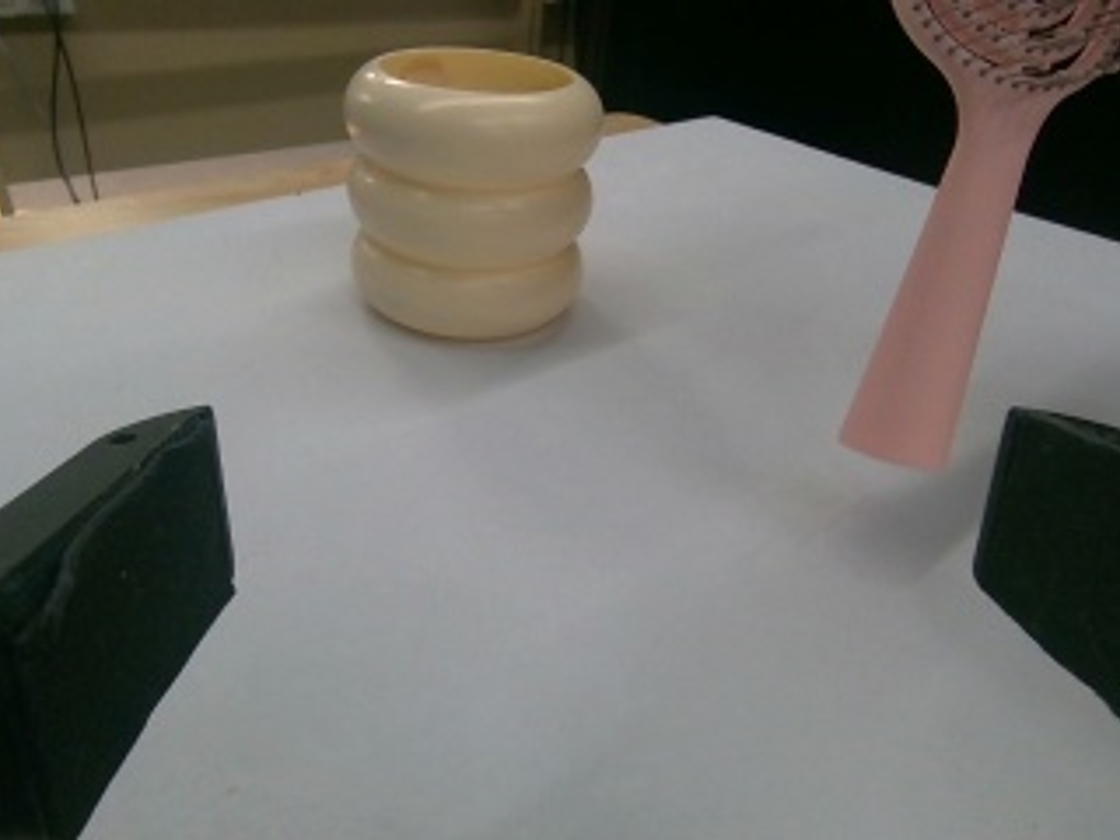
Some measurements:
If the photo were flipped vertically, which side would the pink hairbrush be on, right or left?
Right.
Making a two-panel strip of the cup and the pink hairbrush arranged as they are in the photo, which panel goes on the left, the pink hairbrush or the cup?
The cup.
